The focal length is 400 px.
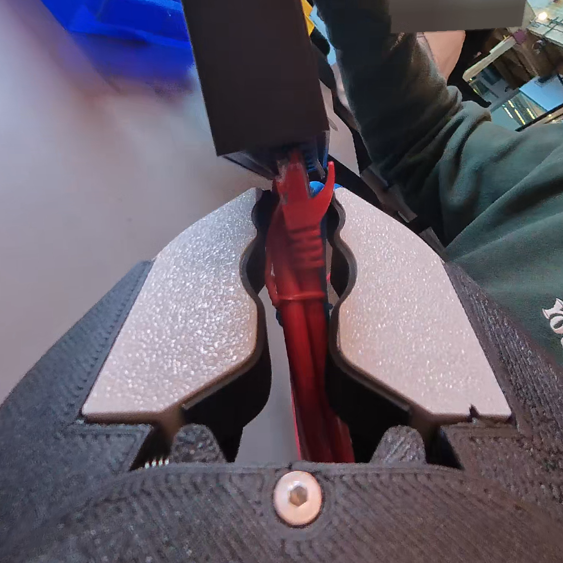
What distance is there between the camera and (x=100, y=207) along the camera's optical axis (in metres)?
0.221

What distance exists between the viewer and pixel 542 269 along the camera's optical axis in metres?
0.310

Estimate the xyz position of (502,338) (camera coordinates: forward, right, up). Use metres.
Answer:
(0.077, 0.042, -0.010)

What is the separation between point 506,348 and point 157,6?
1.092 feet

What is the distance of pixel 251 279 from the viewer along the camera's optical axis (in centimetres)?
10.1

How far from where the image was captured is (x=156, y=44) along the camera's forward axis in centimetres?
36.0

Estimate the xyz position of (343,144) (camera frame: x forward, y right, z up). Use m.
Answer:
(0.647, 0.108, 0.239)

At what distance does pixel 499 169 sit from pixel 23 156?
0.426 metres

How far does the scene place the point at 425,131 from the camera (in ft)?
1.523

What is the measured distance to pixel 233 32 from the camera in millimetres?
80

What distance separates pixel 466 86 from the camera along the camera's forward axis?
1108mm

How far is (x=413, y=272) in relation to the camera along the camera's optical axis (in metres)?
0.091

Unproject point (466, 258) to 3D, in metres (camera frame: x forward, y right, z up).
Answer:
(0.361, 0.170, 0.026)

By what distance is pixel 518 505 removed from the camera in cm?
5.4
